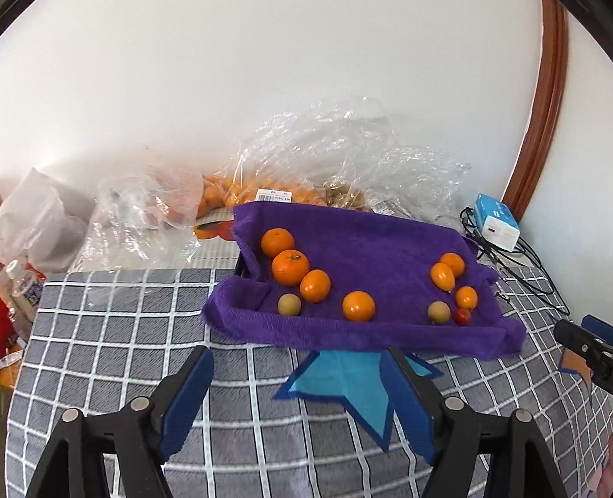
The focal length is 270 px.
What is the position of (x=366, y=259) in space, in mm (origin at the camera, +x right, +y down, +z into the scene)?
(82, 13, 356)

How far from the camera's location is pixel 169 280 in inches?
10.97

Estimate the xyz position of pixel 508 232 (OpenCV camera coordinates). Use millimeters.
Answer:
(417, -48, 431)

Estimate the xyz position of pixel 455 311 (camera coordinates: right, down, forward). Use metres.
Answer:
(0.184, 0.072, 0.282)

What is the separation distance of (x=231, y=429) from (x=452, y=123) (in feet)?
2.07

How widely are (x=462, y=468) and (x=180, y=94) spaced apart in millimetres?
530

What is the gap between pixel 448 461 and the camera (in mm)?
43

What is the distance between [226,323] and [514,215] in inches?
29.77

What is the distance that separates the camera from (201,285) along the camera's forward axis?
0.28 metres

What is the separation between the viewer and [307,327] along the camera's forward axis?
0.742 ft

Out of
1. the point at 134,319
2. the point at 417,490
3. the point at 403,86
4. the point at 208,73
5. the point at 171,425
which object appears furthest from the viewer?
the point at 403,86

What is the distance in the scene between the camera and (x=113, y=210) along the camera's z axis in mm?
294

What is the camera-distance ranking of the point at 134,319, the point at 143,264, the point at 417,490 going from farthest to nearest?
1. the point at 143,264
2. the point at 134,319
3. the point at 417,490

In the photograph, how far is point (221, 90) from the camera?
0.38 m

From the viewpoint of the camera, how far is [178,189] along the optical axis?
0.35 meters

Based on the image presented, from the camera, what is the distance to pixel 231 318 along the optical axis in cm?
22.8

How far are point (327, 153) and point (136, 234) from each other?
32.6 centimetres

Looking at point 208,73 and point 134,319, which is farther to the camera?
point 208,73

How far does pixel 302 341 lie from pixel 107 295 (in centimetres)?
23.4

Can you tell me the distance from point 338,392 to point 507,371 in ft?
0.73

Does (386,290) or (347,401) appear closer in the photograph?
(347,401)

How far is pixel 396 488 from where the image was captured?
139mm

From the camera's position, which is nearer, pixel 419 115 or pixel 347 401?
pixel 347 401
